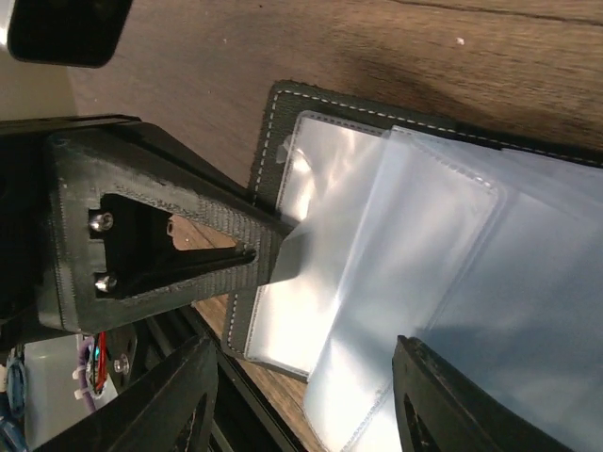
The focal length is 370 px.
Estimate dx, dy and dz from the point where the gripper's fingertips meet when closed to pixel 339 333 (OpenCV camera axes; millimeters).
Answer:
(12, 1, 26)

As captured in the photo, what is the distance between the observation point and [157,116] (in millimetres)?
265

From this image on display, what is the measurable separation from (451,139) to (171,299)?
0.328ft

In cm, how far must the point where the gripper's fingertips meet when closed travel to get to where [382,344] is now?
2.9

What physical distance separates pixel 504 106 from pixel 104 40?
131 millimetres

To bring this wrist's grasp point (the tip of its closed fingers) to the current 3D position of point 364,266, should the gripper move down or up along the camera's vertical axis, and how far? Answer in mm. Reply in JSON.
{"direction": "up", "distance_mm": 22}

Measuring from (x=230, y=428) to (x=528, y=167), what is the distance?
19.4 centimetres

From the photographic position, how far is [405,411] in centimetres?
8.8

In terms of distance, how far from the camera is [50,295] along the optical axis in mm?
117

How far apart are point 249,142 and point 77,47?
3.37 inches

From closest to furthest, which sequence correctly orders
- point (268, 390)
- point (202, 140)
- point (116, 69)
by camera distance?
point (268, 390) < point (202, 140) < point (116, 69)

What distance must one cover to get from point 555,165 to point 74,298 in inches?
5.48

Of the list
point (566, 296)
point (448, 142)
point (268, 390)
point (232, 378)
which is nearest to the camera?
point (566, 296)

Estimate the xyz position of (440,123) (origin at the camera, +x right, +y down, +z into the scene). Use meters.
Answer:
(0.040, -0.029, 0.104)

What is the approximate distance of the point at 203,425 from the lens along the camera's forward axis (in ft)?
0.288

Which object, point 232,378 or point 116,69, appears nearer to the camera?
point 232,378

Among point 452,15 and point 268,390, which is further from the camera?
point 268,390

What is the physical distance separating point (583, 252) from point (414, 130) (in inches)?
2.03

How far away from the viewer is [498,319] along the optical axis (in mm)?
84

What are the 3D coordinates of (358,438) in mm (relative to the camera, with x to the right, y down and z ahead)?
(18, 64, 110)

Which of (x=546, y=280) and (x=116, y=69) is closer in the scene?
(x=546, y=280)

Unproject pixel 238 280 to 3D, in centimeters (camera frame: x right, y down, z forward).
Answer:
(-2.0, 1.8, 12.2)

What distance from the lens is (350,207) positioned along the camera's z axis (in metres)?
0.115

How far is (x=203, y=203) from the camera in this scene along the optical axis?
4.37 inches

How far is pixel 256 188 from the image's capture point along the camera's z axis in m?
0.121

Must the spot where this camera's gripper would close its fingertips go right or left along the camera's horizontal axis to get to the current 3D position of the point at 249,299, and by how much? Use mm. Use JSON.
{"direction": "left", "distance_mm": 20}

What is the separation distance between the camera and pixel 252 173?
12.0 cm
